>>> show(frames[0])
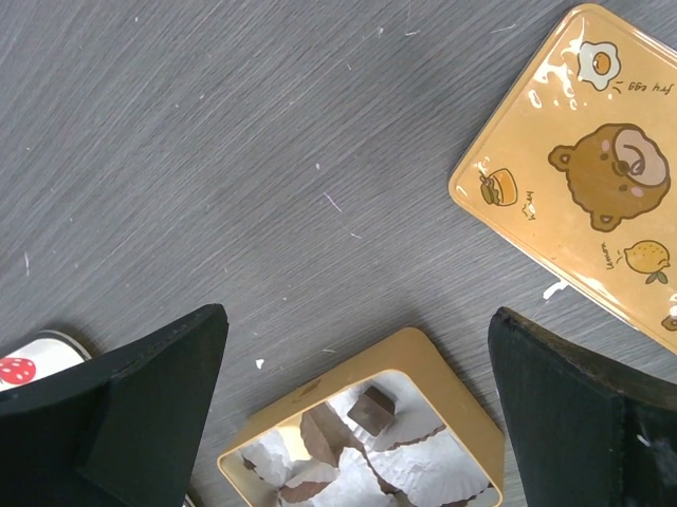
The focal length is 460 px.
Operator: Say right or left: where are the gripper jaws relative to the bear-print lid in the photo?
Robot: left
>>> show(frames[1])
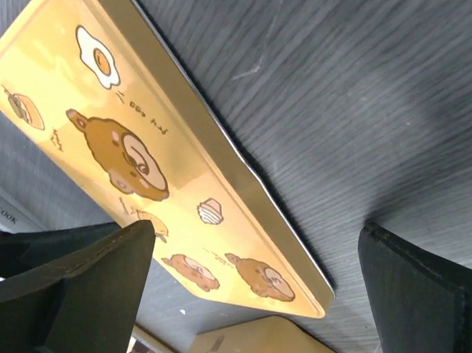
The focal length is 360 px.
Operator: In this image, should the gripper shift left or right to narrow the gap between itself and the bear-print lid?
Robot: left
